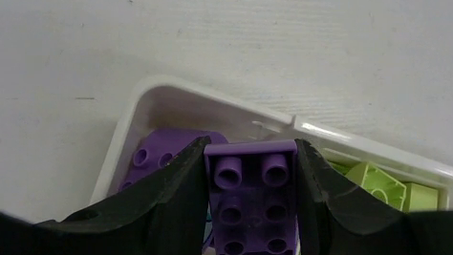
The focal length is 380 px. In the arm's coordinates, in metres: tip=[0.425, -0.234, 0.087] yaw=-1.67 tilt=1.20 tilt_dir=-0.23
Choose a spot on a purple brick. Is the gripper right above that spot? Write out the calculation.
Purple brick: at (253, 217)
Spot straight below the gripper: (258, 147)
Error right in the image ≈ -0.002 m
Error up in the image ≈ -0.027 m
Image right, in the arm's axes = (cos(yaw), sin(yaw)) = (cos(-1.67), sin(-1.67)) = (-0.099, -0.995)
Image up, in the arm's axes = (-sin(yaw), cos(yaw)) = (0.995, -0.099)
Move = error right × image right + error up × image up = -0.002 × (-0.099, -0.995) + (-0.027) × (0.995, -0.099) = (-0.027, 0.005) m
New position = tip + move = (0.425, -0.234) + (-0.027, 0.005) = (0.398, -0.229) m
Distance to move = √((-0.027)² + 0.005²) = 0.027 m
Lined up (within 0.02 m)? 0.027 ≥ 0.02, so no
